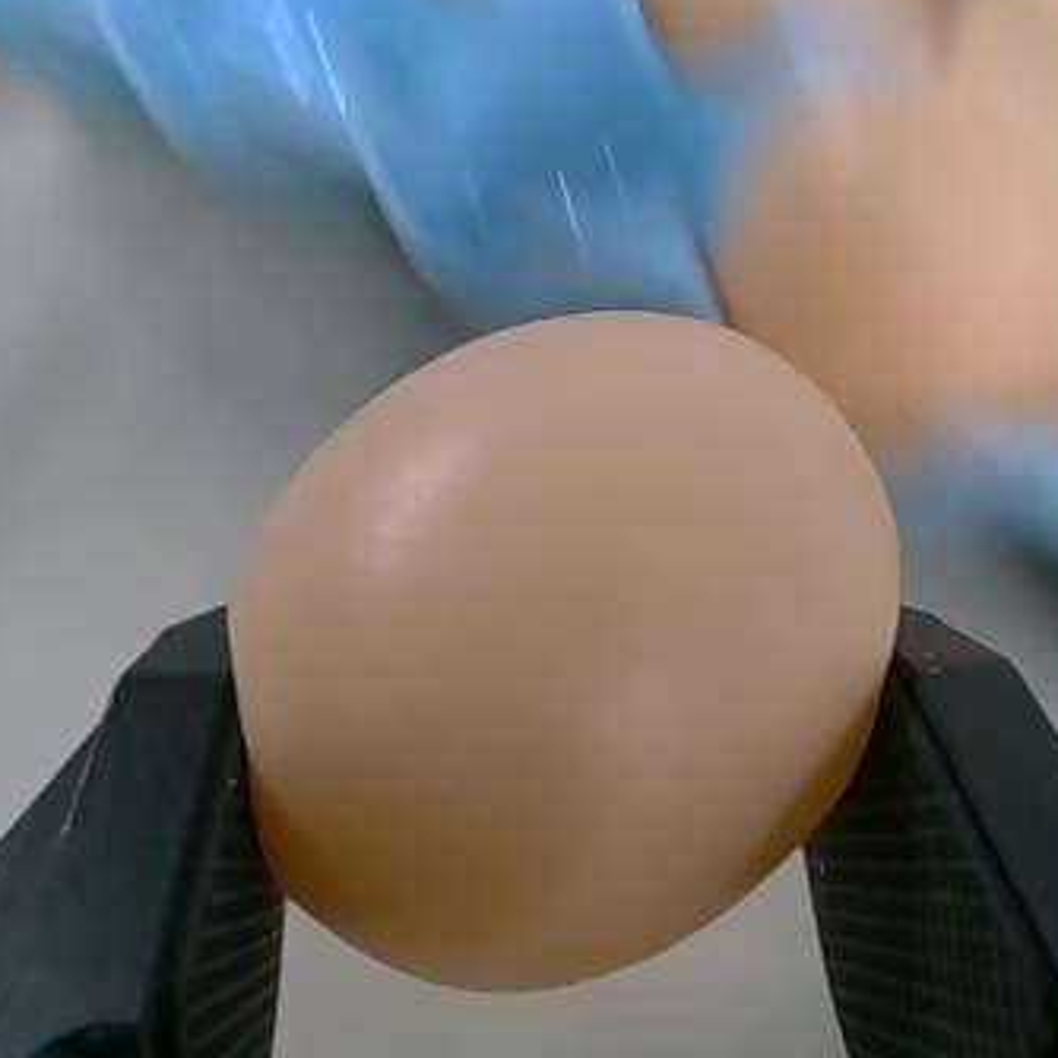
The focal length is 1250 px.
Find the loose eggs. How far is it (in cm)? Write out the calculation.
Position in the image: (565, 647)
Opposite edges: (240, 702), (900, 601)
Span in pixels = √((900 − 240)² + (702 − 601)²) = 668 px
Actual span ≈ 4.0 cm
Distance = focal length × actual span ÷ span in pixels = 1250 × 4.0 ÷ 668 = 7.5 cm
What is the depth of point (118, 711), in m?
0.071
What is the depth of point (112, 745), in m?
0.069
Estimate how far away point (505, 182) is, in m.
0.169
